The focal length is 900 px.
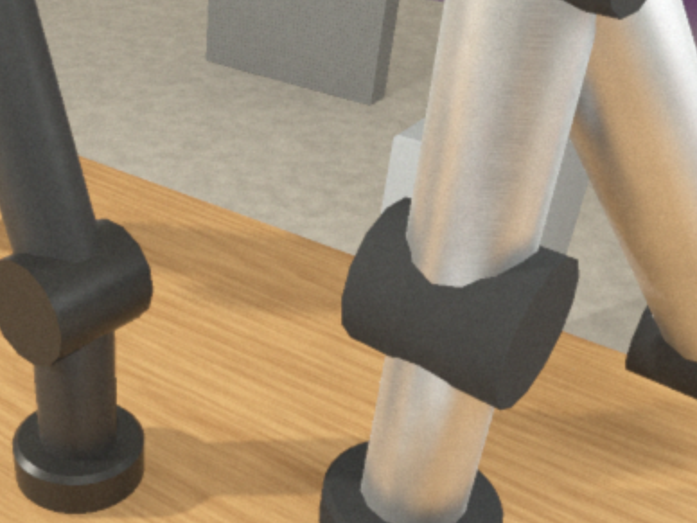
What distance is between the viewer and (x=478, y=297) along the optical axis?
473 mm

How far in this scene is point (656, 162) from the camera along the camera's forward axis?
0.494 metres

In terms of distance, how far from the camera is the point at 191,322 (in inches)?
31.41

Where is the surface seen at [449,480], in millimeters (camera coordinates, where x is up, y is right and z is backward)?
(-133, 61, -548)

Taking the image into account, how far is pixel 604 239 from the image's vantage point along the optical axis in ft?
8.687

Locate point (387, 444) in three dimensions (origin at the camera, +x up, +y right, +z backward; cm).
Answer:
(-11.2, 2.3, -54.8)

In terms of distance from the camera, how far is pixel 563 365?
813 mm

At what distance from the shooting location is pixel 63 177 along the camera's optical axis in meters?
0.503

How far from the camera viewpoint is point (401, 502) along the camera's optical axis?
1.829ft

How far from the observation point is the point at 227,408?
0.699 m

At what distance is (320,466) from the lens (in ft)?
2.153
